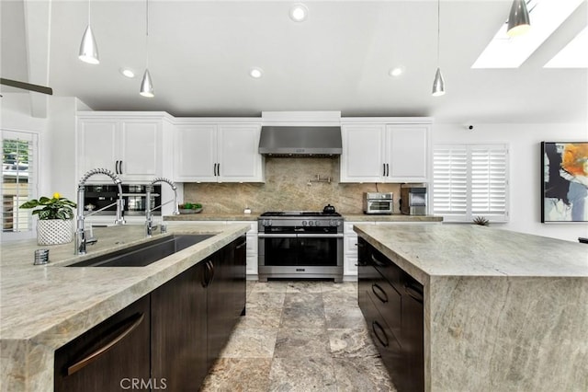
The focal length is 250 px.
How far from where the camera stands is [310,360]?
5.82 ft

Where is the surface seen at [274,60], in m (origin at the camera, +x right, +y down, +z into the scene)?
(-0.24, -1.66, 3.02)

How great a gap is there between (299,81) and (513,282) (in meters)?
3.11

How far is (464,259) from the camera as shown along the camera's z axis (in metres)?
1.09

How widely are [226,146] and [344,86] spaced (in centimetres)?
191

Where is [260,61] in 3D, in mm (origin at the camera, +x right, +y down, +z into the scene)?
(-413, -1659, 3033)

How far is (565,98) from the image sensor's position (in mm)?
3592

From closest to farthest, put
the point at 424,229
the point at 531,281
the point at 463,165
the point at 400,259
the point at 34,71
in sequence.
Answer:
the point at 531,281 → the point at 400,259 → the point at 424,229 → the point at 34,71 → the point at 463,165

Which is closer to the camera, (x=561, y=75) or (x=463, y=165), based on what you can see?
(x=561, y=75)

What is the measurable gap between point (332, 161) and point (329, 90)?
1.14 meters

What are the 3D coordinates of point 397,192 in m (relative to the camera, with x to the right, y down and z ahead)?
(1.72, -0.05, 4.09)

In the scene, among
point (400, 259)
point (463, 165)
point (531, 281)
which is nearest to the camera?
point (531, 281)

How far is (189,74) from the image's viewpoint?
10.6ft

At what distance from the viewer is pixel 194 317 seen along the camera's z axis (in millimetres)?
1291

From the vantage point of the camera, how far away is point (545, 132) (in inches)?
167

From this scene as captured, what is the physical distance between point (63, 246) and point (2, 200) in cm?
326

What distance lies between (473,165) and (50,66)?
6337 mm

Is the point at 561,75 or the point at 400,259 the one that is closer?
the point at 400,259

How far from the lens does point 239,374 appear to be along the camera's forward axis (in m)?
1.63

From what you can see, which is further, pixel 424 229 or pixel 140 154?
pixel 140 154

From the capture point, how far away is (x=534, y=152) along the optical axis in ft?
14.0

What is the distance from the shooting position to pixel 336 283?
3383mm

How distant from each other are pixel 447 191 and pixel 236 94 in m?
3.81
